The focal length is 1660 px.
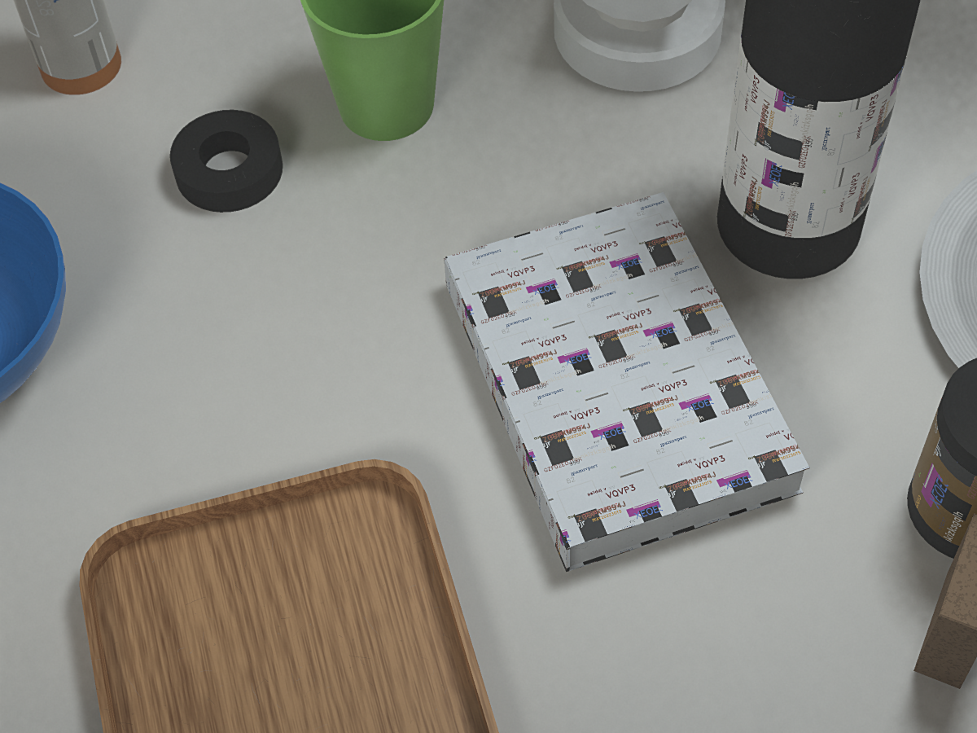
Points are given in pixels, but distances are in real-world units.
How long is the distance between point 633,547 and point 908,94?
377mm

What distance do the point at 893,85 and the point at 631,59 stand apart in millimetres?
219

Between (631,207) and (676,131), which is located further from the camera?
(676,131)

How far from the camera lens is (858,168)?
0.918 metres

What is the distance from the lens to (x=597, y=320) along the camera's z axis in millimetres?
947

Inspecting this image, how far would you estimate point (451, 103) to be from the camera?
1.080 meters

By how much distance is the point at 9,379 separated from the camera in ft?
2.965

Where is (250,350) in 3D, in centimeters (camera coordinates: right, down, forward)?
(-14.0, -0.9, 97.7)

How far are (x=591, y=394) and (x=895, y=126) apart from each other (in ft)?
0.973

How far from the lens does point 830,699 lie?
0.847 meters

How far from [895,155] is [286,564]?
460 mm

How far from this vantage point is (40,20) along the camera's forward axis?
1038 mm

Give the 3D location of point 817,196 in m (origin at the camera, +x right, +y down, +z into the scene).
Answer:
(0.184, -0.095, 0.929)

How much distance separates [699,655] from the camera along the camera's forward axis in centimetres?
86.3

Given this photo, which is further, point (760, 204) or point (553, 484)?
point (760, 204)

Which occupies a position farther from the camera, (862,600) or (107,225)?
(107,225)

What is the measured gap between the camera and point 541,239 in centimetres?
98.0

